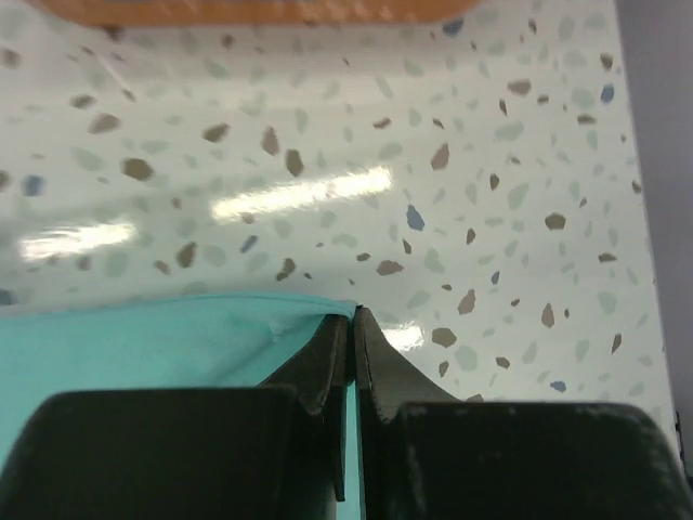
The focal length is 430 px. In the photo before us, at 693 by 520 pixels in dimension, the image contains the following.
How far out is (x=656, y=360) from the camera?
0.382 m

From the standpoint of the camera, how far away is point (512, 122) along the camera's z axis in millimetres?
347

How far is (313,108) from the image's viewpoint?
1.055ft

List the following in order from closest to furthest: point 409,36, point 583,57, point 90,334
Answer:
1. point 90,334
2. point 409,36
3. point 583,57

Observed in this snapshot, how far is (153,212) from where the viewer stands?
309 mm

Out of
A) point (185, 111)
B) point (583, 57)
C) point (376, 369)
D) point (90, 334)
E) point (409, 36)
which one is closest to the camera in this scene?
point (376, 369)

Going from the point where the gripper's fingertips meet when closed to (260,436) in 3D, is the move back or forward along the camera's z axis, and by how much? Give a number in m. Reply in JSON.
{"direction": "back", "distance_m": 0.118}

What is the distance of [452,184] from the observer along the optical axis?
34.2 centimetres

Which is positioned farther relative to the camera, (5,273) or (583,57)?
(583,57)

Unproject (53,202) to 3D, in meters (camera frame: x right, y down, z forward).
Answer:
(-0.213, -0.046, 0.298)

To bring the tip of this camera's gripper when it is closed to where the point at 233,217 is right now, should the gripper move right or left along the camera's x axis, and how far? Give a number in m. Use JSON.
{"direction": "left", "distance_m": 0.089}

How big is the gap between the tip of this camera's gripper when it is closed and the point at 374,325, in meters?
0.027

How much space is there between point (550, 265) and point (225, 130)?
28.4cm

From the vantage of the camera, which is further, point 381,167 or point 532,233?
point 532,233

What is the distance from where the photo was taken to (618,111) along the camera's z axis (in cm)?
36.1

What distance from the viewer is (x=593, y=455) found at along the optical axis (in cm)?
3.0

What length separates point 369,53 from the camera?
325 mm

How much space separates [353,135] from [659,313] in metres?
0.317

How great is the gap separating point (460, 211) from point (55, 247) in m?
0.303

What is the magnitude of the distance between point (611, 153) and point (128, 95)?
1.272ft

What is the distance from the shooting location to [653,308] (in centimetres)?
37.9

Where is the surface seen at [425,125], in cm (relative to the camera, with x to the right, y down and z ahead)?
(5.5, -11.2, 33.6)

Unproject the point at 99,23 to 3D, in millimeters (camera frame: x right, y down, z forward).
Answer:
(-165, -156, 270)

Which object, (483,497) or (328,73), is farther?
(328,73)

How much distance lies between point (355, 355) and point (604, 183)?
0.351 metres

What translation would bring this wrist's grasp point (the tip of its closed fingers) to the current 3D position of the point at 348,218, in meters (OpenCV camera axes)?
(-0.004, -0.055, 0.182)

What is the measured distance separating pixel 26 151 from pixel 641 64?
494 millimetres
